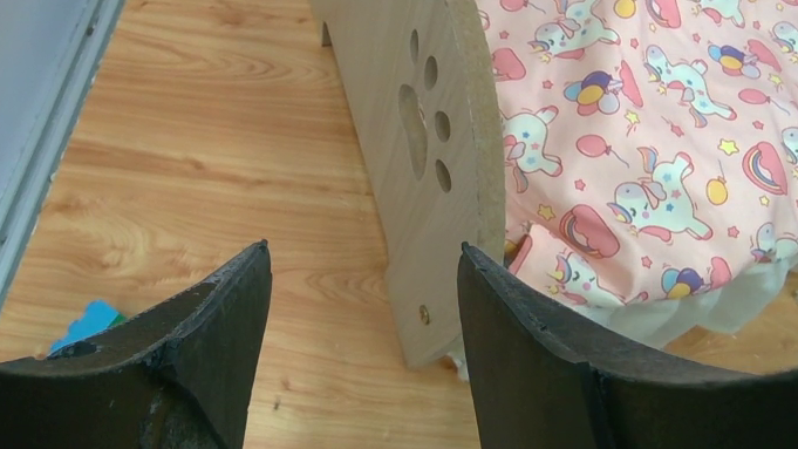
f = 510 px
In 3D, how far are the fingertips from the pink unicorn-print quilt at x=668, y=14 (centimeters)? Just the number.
31.1
